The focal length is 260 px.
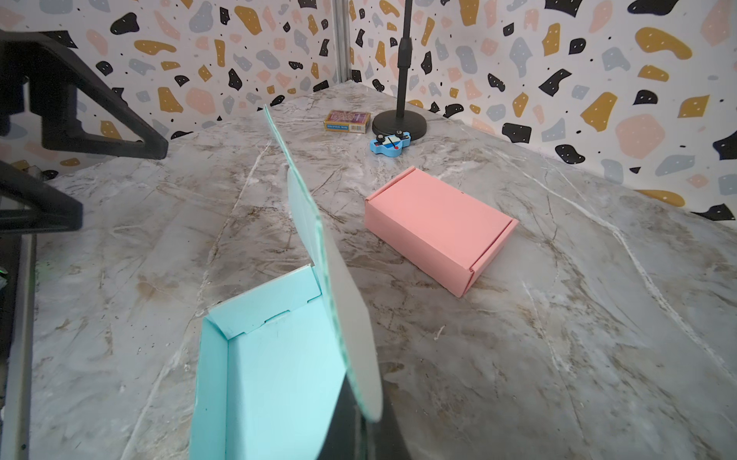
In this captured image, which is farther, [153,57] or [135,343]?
[153,57]

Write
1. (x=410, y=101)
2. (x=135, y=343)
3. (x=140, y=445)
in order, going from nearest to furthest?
(x=140, y=445) < (x=135, y=343) < (x=410, y=101)

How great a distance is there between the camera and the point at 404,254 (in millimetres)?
317

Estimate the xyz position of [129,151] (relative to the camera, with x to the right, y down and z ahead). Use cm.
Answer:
(-18.0, -5.5, 19.0)

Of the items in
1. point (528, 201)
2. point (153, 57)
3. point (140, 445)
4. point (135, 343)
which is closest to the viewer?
point (140, 445)

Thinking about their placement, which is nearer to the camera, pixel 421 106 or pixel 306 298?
pixel 306 298

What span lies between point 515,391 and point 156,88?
2.529ft

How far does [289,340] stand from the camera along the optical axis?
0.24 m

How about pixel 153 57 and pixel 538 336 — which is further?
pixel 153 57

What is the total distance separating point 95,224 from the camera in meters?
0.36

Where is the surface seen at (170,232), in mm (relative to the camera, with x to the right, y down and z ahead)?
(-274, 3, 352)

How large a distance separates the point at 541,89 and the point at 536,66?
38 mm

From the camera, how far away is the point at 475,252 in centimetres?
27.2

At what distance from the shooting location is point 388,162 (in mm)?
467

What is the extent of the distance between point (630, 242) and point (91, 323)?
63.2 centimetres

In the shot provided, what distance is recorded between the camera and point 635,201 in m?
0.39

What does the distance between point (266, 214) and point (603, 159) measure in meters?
0.56

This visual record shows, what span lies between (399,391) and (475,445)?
6.4cm

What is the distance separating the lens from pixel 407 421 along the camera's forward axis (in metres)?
0.21

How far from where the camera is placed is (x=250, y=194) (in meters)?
0.41

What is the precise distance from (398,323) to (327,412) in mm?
99

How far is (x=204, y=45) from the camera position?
1.823ft

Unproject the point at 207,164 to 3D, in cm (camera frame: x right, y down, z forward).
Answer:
(-29.5, -11.3, 46.7)
